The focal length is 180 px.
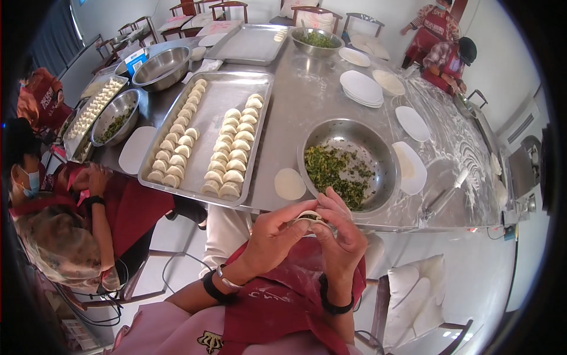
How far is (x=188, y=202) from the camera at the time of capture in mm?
832

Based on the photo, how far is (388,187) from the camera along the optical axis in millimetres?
429

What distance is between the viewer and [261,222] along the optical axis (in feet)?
0.791

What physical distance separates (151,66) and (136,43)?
28.67 inches

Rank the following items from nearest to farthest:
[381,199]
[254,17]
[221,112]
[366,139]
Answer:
[381,199]
[366,139]
[221,112]
[254,17]

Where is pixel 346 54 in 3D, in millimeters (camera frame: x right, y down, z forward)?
(383, -649, 819)

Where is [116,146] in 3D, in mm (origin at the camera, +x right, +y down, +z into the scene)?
(-632, -91, 489)

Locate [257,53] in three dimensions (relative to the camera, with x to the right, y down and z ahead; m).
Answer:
(-0.104, -0.577, 0.761)

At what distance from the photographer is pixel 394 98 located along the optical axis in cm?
69.9

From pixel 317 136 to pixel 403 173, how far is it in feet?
1.072

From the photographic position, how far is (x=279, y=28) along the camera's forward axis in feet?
3.094

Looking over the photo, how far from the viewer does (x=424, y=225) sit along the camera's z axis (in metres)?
0.434

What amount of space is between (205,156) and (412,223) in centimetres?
67.7

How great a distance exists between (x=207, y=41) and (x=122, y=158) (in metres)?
0.756

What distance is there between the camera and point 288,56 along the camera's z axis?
2.656 feet

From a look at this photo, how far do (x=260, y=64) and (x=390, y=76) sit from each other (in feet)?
2.118

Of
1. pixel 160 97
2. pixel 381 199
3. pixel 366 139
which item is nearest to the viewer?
pixel 381 199

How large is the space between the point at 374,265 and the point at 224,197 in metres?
0.535

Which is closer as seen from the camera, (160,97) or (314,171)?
(314,171)

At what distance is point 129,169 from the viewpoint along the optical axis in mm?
472

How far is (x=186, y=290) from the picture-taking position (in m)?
0.249
